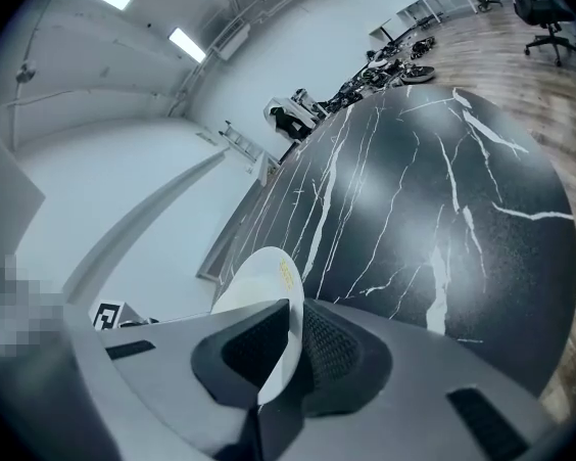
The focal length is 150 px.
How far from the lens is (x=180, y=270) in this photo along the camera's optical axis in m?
1.126

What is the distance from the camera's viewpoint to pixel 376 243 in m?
0.131

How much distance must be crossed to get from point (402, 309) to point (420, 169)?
0.132 meters

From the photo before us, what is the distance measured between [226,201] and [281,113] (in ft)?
5.268

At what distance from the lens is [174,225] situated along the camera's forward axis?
1357 millimetres

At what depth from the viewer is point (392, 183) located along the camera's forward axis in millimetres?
141

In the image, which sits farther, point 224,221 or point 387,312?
point 224,221

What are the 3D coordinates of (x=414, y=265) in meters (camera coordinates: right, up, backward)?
(0.094, -0.027, -0.095)

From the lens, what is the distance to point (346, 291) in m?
0.134

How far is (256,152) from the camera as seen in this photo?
13.206ft

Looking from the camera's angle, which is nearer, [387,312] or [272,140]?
[387,312]

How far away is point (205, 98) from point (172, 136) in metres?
1.959

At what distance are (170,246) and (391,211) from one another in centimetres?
156.8

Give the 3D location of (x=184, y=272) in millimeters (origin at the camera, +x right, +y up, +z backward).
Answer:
(-859, -353, -1142)

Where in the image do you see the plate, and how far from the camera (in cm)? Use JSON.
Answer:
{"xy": [266, 277], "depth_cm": 15.2}

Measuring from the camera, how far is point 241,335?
6.7 centimetres

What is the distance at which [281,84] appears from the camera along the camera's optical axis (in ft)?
9.730

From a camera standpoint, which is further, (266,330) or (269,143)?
(269,143)
